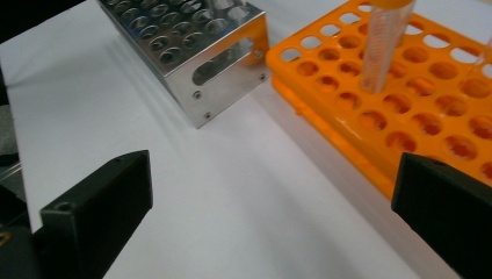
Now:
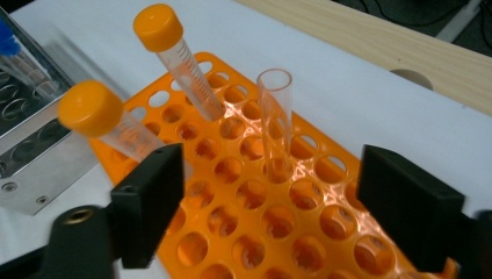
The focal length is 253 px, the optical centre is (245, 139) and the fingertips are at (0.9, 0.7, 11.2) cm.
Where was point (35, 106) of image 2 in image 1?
[234, 24]
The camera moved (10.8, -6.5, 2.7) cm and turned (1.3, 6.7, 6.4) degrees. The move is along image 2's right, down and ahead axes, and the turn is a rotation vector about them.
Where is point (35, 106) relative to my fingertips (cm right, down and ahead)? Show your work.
In image 1: (234, 24)
Lens distortion: small
With the camera's turn undone = (234, 24) rotated by (-1.3, -6.7, -6.4) degrees = (192, 33)
Parallax in x = 192 - 35 = 157 px
Pixels from centre = 192 - 245 = -53 px
Depth = (focal length * move right - pixels from centre * move ahead) / parallax = (253 * 10.8 - (-53) * 2.7) / 157 = (2732.4 - (-143.1)) / 157 = 2875.5 / 157 = 18.3 cm
Right of the camera: about -15.4 cm
Down from the camera: about -2.4 cm
Offset = (right, down, depth) - fingertips = (-15.4, -2.4, 18.3) - (0.9, 0.7, 11.2) = (-16.3, -3.1, 7.1) cm
Between the fingers? no
